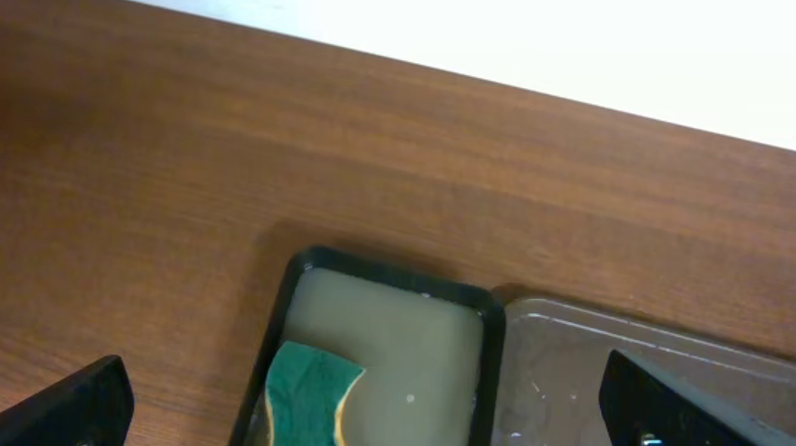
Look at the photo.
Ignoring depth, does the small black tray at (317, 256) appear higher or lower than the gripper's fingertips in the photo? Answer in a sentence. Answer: The small black tray at (317, 256) is higher in the photo.
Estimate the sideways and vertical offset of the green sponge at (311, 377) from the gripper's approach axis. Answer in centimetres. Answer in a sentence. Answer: The alignment correction needed for the green sponge at (311, 377) in gripper coordinates is 4.5 cm left and 20.7 cm down.
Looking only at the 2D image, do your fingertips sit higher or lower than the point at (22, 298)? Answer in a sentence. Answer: In the 2D image, the fingertips appear lower than the point at (22, 298).
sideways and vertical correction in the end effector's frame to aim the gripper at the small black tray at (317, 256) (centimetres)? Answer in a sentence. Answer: In the end effector's frame, pointing the fingers straight at the small black tray at (317, 256) calls for a shift of 4.7 cm left and 15.5 cm down.
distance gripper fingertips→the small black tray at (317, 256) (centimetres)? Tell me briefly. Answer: About 34.0 cm from the small black tray at (317, 256).
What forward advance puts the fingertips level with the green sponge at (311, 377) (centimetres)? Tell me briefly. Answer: About 20.6 cm along the axis.
